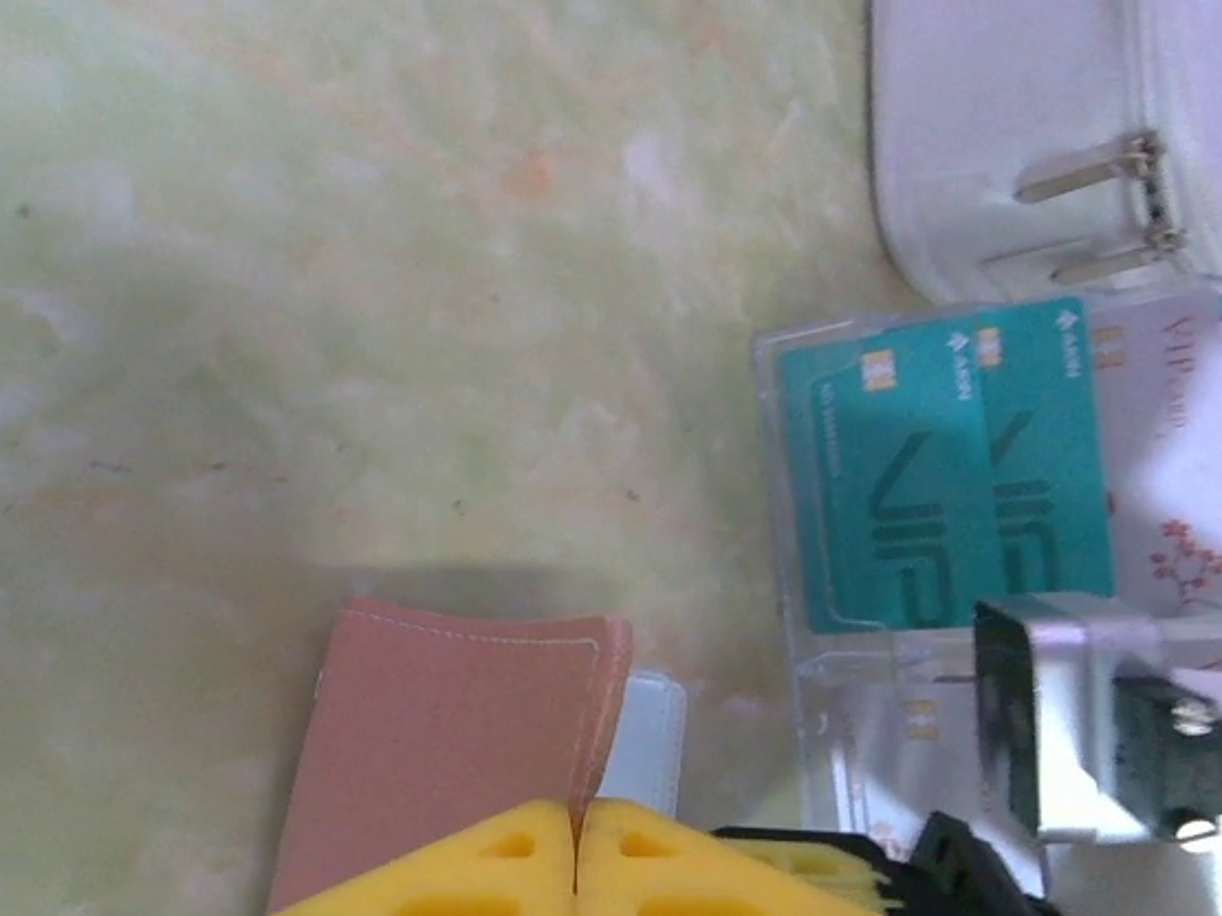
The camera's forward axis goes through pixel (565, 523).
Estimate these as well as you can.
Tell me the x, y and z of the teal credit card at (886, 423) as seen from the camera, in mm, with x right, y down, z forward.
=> (92, -29, 247)
